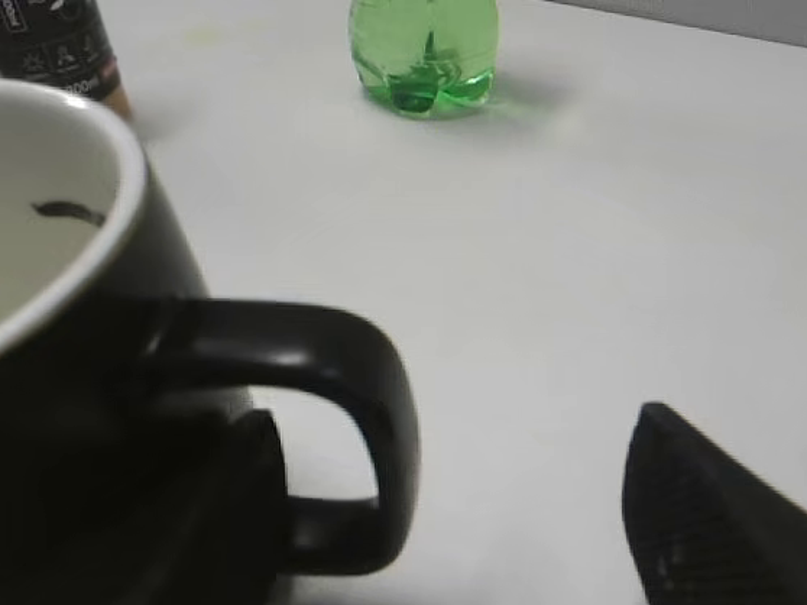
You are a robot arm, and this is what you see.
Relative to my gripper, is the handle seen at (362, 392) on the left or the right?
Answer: left
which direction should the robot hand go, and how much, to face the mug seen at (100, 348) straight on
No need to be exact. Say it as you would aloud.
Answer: four centimetres left / four centimetres up
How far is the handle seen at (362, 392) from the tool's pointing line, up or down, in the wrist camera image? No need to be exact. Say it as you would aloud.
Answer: three centimetres up
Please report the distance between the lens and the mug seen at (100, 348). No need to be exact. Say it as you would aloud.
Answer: eight centimetres
